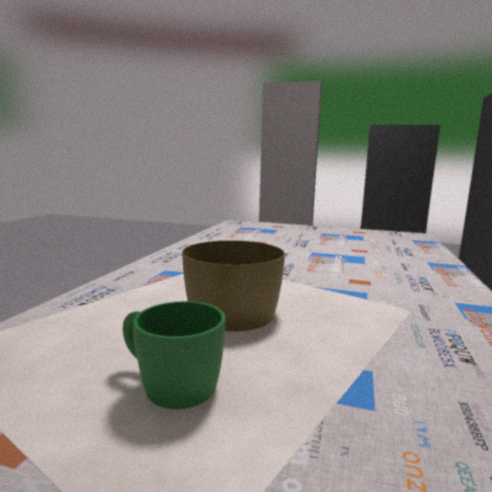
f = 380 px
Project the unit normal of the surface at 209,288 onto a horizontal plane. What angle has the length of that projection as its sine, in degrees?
85

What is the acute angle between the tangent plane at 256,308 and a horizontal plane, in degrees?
81

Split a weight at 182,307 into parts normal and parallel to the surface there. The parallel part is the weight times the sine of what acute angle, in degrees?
89

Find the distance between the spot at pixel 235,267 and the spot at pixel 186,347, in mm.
135

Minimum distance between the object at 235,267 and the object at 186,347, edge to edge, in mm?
65

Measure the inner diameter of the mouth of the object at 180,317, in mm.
66

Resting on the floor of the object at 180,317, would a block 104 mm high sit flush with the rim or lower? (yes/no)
No

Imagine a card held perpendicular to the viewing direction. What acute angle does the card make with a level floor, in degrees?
77

